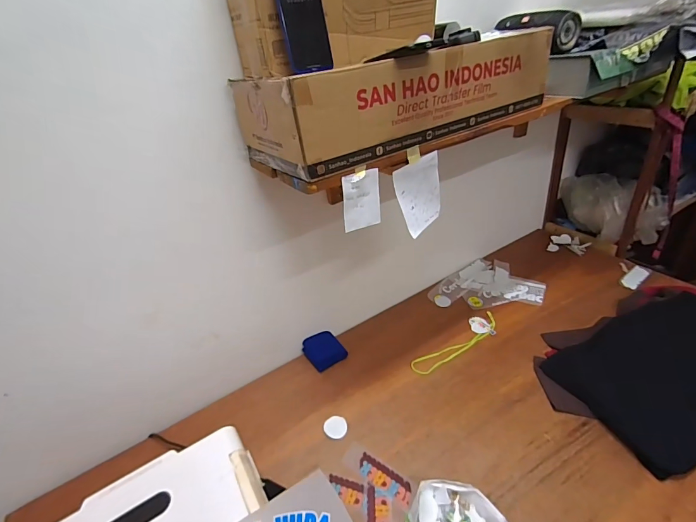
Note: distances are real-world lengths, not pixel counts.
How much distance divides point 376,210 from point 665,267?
215.4 cm

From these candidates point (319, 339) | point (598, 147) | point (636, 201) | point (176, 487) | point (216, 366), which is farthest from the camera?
point (598, 147)

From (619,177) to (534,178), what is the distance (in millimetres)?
301

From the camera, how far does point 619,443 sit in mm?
820

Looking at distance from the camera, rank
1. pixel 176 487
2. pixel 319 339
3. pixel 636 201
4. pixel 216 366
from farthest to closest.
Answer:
pixel 636 201 > pixel 319 339 > pixel 216 366 > pixel 176 487

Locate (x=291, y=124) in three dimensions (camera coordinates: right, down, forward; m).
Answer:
(-0.088, -0.211, 0.564)

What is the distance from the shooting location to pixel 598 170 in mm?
1522

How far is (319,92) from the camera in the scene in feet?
1.809

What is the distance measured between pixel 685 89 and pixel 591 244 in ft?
1.909

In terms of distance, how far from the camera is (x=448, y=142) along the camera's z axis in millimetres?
731

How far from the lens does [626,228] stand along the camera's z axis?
136.9 cm

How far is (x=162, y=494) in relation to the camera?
2.247 ft

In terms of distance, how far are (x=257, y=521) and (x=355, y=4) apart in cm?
74.0

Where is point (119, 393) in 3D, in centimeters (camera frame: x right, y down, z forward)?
(-57.3, 33.1, 91.3)

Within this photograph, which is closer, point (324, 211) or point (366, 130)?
point (366, 130)

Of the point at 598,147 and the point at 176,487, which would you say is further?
the point at 598,147

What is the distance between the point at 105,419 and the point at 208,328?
1.049 ft

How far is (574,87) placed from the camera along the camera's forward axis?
87.6cm

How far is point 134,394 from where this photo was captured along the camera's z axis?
94.1cm

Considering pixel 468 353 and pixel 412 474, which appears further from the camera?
pixel 468 353

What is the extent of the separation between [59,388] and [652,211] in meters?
1.846

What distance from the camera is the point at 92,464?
0.928 m

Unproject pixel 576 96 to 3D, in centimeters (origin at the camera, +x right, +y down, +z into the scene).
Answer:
(54.9, -39.5, 87.6)
